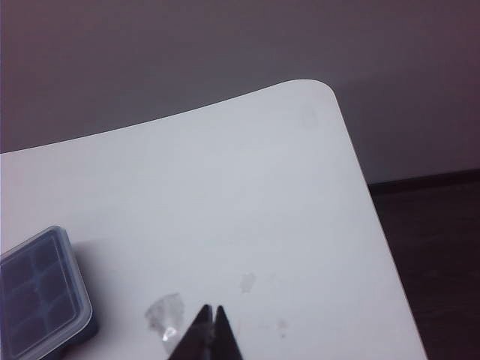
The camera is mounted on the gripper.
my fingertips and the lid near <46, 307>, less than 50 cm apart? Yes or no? yes
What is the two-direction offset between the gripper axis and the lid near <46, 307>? left: 14.8 cm; down: 14.4 cm
